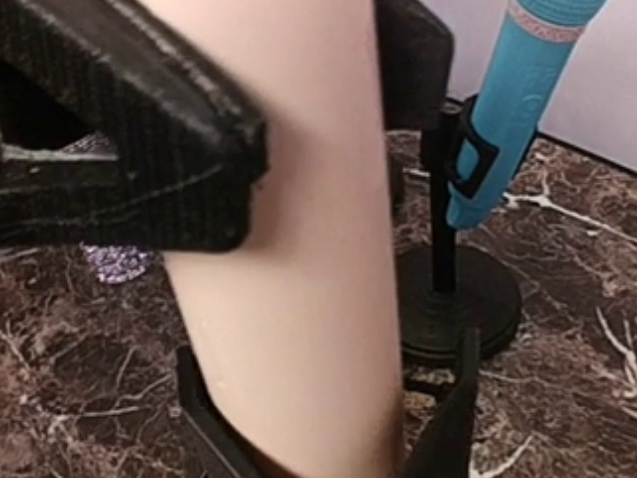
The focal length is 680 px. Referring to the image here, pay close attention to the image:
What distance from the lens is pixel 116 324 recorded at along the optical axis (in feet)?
1.717

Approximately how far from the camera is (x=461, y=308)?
1.511 ft

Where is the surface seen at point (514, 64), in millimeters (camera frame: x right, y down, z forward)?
(86, -78, 285)

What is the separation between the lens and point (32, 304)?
557 mm

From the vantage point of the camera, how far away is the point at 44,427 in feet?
1.482

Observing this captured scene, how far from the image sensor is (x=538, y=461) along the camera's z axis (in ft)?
1.251

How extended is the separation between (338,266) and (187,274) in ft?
0.072

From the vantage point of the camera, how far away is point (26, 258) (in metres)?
0.607

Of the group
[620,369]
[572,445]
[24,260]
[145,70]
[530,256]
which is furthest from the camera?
[24,260]

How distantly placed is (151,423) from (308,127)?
0.404 metres

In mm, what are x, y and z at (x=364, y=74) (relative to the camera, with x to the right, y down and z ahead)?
(6, -21, 85)

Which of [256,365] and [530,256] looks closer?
[256,365]

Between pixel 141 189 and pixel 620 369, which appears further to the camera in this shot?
pixel 620 369

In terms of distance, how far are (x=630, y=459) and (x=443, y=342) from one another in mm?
145

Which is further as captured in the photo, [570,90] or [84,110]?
[570,90]

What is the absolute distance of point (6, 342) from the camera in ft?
1.720

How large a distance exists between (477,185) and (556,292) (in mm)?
172

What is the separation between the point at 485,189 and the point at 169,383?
26.0cm

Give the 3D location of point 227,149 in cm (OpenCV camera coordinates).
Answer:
(-1.0, -1.0, 7.3)

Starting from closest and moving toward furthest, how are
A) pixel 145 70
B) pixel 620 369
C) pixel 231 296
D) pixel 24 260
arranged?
pixel 145 70, pixel 231 296, pixel 620 369, pixel 24 260

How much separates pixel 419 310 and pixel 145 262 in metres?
0.246

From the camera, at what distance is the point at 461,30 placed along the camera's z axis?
2.248ft

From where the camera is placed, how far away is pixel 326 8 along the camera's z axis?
7.7 centimetres
